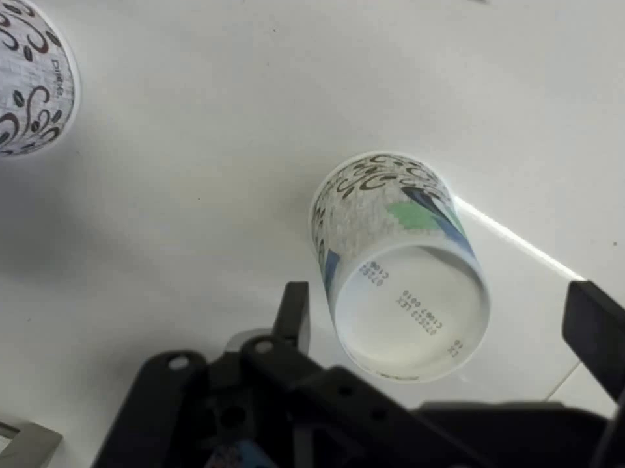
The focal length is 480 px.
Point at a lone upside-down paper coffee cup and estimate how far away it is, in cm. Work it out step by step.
Pixel: (405, 286)
Edge pixels: (326, 293), (469, 241)
Size in pixels = √((469 − 326)² + (293 − 241)²) = 152 px
Actual size ≈ 5.9 cm
Distance = focal length × actual size ÷ size in pixels = 480 × 5.9 ÷ 152 = 18.6 cm
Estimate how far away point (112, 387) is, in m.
0.33
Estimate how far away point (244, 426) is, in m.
0.12
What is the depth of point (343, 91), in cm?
26.0
